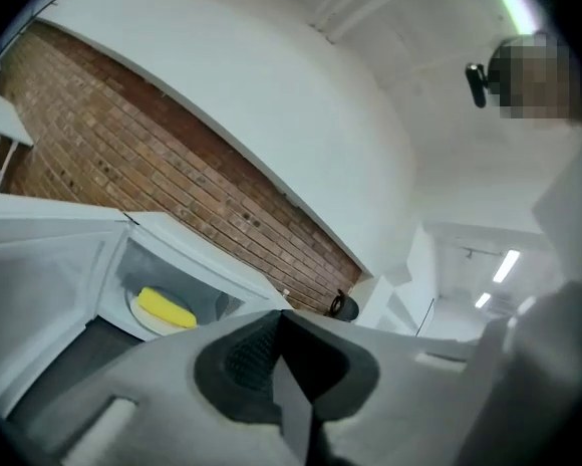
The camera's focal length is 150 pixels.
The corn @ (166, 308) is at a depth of 0.268 meters.
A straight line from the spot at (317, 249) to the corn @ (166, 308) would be 0.915 meters long.
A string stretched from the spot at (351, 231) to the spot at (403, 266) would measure 0.660 meters.
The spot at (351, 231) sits 1.005 meters from the camera.
